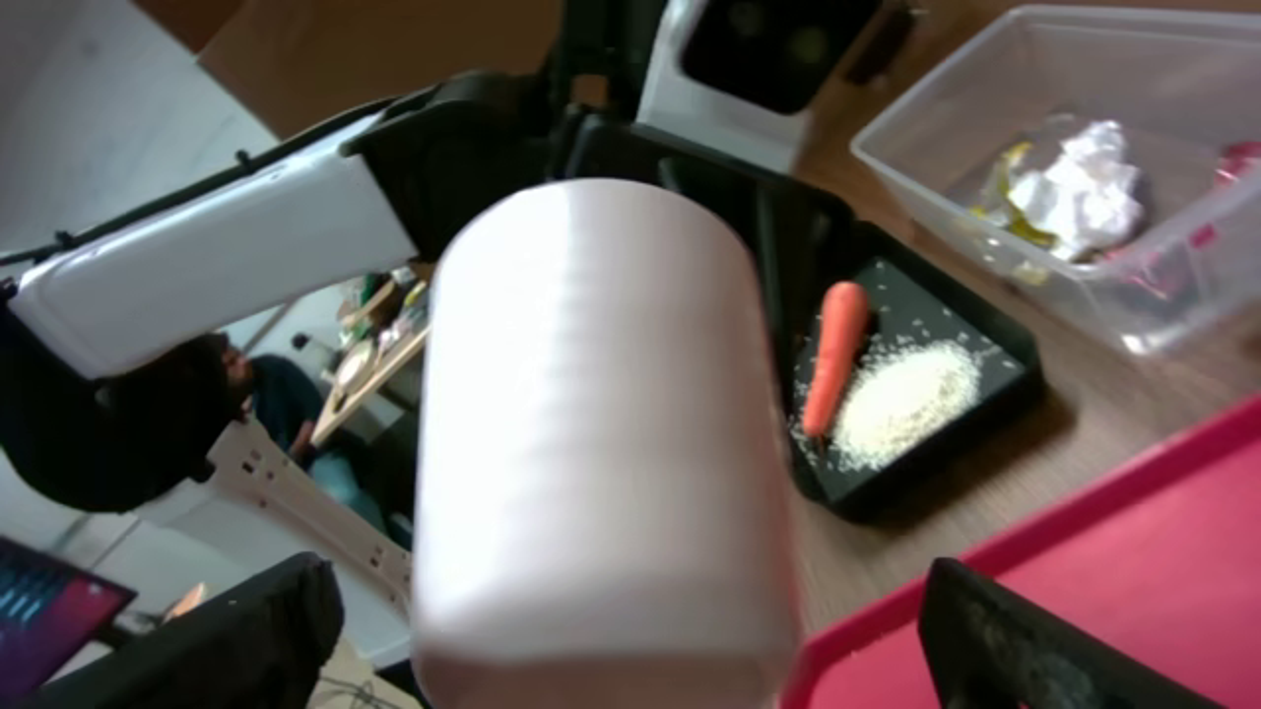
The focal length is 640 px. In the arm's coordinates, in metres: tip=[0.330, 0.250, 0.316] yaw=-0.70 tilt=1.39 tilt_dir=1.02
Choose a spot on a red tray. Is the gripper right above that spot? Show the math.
Red tray: at (1135, 560)
Where the gripper would land: (622, 587)
Gap right in the image ≈ 0.082 m
Gap up in the image ≈ 0.141 m
Image right, in the arm's axes = (cos(yaw), sin(yaw)) = (cos(-0.70), sin(-0.70)) = (0.765, -0.644)
Image up, in the arm's axes = (-sin(yaw), cos(yaw)) = (0.644, 0.765)
Move = gap right × image right + gap up × image up = 0.082 × (0.765, -0.644) + 0.141 × (0.644, 0.765) = (0.154, 0.055) m
Target = tip + move = (0.330, 0.250) + (0.154, 0.055) = (0.484, 0.305) m
Length of the move = √(0.154² + 0.055²) = 0.164 m
Lined up (within 0.02 m)? 0.164 ≥ 0.02, so no
